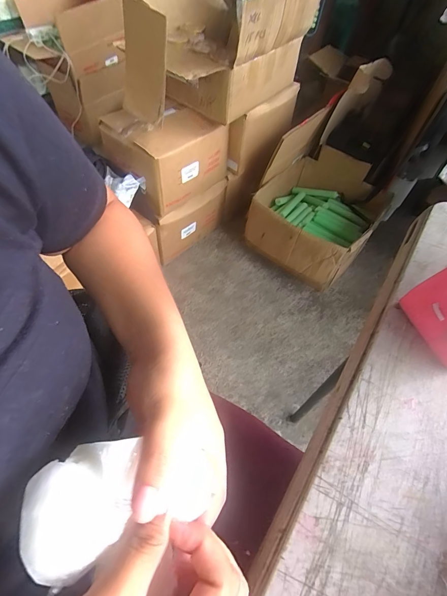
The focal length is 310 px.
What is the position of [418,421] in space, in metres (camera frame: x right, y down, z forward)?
(0.154, 0.097, 0.245)

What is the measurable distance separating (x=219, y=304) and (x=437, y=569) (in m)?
0.95

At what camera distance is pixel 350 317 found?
116.8 centimetres

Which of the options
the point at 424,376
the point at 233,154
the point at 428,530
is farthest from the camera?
the point at 233,154

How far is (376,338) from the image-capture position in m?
0.29

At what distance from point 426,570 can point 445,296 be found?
0.19 m

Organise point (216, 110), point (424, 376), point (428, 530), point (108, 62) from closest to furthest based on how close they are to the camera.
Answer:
point (428, 530) → point (424, 376) → point (216, 110) → point (108, 62)

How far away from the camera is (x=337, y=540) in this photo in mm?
200

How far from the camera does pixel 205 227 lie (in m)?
1.27

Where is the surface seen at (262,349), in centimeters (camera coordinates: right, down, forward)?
(13.7, 17.9, 107.3)

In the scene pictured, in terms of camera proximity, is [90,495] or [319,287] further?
[319,287]

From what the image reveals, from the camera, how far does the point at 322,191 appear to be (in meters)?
1.37

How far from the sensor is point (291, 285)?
1.24m

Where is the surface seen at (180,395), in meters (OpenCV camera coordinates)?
(-0.028, 0.063, 0.202)

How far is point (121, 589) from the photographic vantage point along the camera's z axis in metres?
0.14

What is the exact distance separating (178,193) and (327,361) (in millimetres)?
756

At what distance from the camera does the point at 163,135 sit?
0.91 meters

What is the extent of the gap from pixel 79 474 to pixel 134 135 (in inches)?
37.06

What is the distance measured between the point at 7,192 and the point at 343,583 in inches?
11.67

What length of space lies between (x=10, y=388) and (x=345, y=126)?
4.710ft

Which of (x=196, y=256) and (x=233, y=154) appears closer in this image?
(x=233, y=154)

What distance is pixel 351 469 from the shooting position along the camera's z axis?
22.4 cm
